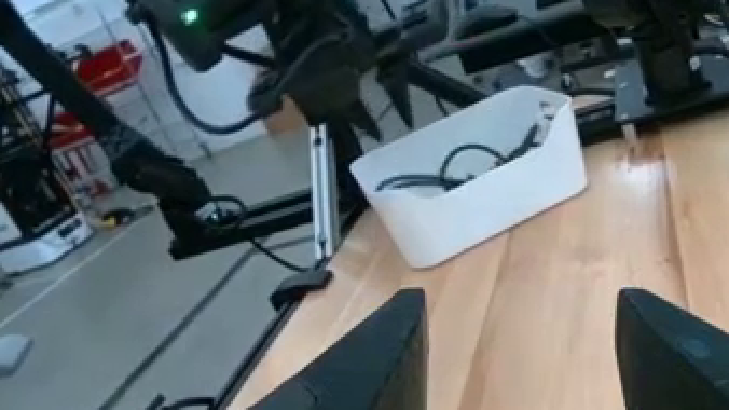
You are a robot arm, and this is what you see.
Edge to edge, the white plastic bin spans 18 centimeters.
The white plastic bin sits 58 centimeters from the camera.
